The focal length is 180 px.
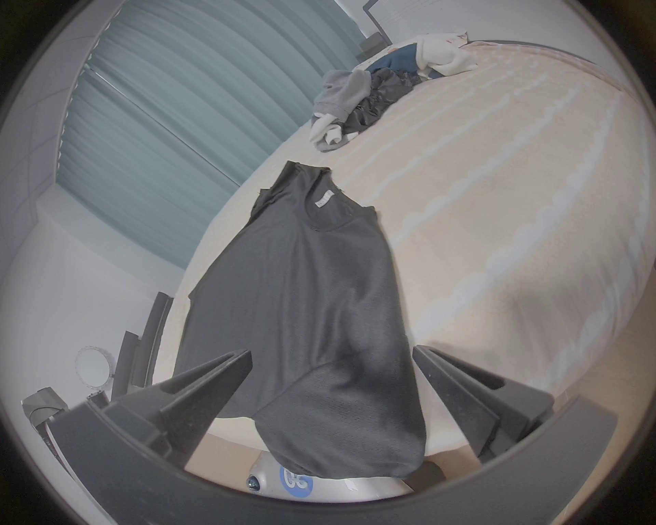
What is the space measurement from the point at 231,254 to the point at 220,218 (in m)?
0.811

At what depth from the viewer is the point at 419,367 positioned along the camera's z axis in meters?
0.081

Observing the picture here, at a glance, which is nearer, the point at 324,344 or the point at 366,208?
the point at 324,344

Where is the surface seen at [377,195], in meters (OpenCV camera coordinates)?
(0.059, -0.080, 0.201)

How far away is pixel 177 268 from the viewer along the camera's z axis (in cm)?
214.3

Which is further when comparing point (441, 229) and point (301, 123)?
point (301, 123)

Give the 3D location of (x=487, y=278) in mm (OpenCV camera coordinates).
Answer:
(104, 10, 91)

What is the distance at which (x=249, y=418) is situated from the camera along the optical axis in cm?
14.2

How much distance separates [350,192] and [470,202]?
155mm

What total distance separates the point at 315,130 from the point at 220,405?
0.462m

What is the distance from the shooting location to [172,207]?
1.503 meters

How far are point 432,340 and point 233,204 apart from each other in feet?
3.824

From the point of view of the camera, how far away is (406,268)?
135mm

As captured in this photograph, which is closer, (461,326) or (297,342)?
(461,326)

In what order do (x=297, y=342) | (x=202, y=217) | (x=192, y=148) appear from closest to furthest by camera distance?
(x=297, y=342) < (x=192, y=148) < (x=202, y=217)

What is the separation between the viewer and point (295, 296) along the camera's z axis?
193 millimetres

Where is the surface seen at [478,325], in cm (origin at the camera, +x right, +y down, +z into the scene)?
(9.1, 3.8, 8.4)

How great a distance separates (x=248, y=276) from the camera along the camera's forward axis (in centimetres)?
29.8

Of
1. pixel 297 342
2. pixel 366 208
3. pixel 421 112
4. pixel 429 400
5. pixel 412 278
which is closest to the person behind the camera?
pixel 429 400

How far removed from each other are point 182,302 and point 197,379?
88.8cm

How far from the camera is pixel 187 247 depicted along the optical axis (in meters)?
1.937

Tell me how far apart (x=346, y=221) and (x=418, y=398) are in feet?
0.582

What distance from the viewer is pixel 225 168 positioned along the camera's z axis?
1381 mm
